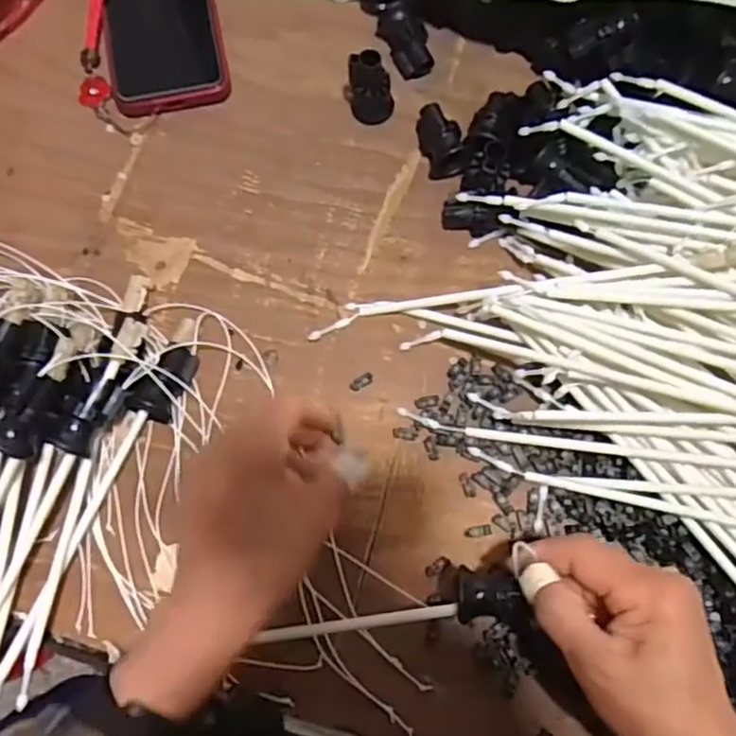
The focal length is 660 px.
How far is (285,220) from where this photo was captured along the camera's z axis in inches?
17.65

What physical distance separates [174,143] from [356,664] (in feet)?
1.175

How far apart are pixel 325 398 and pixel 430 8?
289 millimetres

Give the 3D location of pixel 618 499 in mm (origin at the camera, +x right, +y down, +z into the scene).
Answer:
(146, 77, 388)

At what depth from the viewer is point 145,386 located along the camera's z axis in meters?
0.390

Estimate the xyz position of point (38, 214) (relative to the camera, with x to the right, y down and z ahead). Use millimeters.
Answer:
(-222, -104, 448)

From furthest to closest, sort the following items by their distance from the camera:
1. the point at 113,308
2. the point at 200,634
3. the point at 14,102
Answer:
the point at 14,102, the point at 113,308, the point at 200,634

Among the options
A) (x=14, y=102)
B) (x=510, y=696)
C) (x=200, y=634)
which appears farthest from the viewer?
(x=14, y=102)

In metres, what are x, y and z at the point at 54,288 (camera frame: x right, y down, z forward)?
(-0.188, -0.048, 0.398)

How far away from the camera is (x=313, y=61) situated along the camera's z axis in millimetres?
471

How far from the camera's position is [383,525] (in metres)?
0.396

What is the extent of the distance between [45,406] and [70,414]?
14 mm

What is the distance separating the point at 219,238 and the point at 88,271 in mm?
88

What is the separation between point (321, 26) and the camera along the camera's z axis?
0.477m

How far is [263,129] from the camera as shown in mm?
464

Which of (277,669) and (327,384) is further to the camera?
(327,384)

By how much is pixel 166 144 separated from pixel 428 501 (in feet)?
0.984

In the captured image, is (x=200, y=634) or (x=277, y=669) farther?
(x=277, y=669)

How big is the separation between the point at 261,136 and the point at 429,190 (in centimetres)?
12.3

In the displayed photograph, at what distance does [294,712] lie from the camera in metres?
0.367

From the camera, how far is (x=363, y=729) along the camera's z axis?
36.4cm

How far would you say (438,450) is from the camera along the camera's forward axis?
407mm

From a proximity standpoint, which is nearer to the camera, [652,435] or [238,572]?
[238,572]
